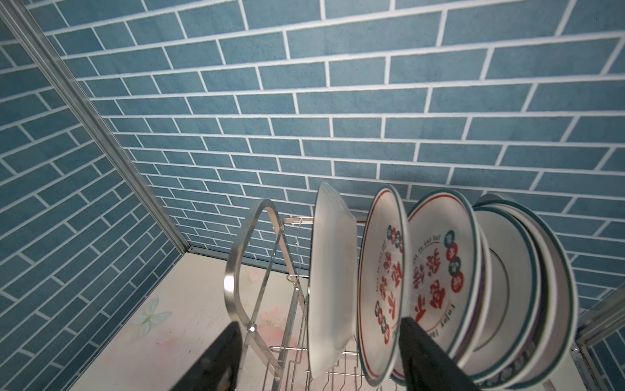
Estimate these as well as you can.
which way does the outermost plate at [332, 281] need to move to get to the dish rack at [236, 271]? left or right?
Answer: left
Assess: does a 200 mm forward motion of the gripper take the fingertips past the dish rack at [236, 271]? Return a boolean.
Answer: True
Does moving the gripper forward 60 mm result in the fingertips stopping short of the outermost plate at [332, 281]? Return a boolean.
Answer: True
